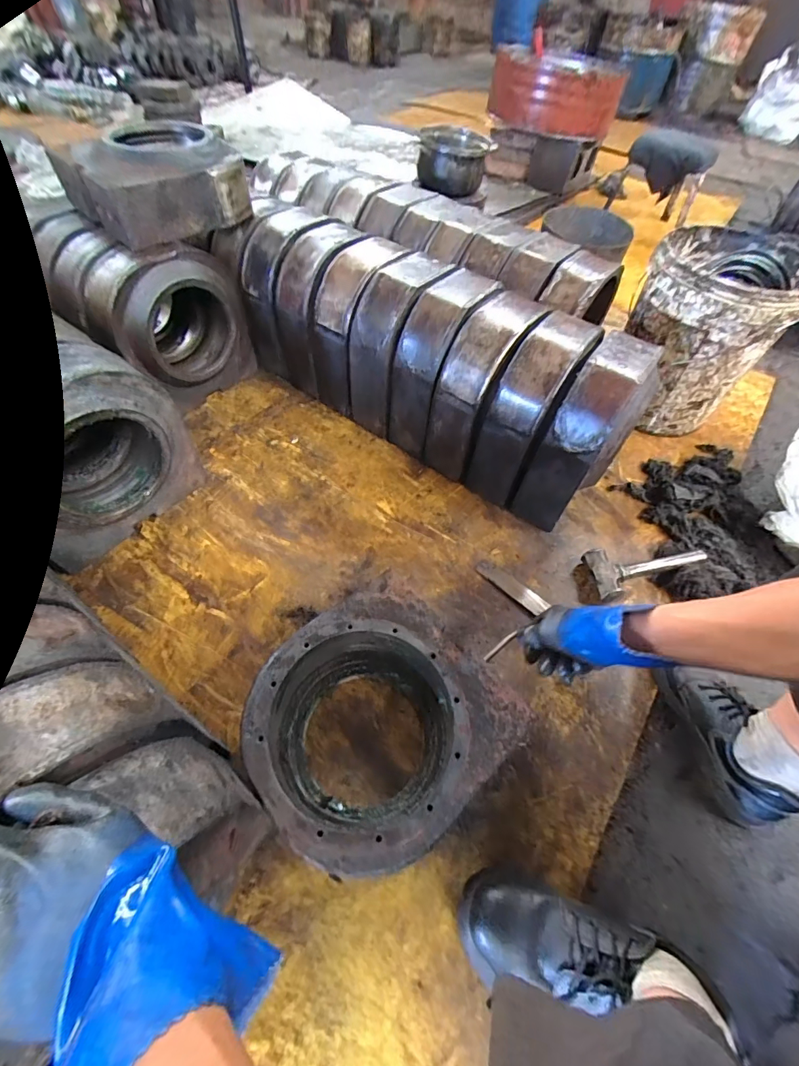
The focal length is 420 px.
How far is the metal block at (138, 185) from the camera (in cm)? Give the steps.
Edge pixels: (71, 203), (243, 160)
True span ≈ 34.7 cm
Span in the image = sqrt((243 - 71)^2 + (203 - 160)^2) = 177 px
Distance from the camera = focal length * true span / span in the image = 420 * 34.7 / 177 = 82.3 cm
